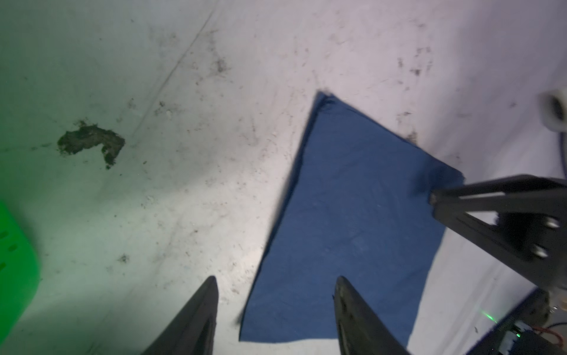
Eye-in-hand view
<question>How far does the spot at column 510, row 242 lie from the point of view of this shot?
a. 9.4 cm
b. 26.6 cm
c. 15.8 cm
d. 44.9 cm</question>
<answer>c</answer>
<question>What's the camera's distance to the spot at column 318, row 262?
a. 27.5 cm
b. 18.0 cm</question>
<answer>b</answer>
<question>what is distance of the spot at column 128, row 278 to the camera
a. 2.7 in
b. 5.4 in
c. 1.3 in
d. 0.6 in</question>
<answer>b</answer>
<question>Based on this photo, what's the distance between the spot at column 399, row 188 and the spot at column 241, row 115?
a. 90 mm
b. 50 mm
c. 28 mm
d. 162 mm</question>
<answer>d</answer>
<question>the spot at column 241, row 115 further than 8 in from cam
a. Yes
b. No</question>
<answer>b</answer>
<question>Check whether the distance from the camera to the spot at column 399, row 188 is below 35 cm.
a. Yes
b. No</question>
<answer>a</answer>
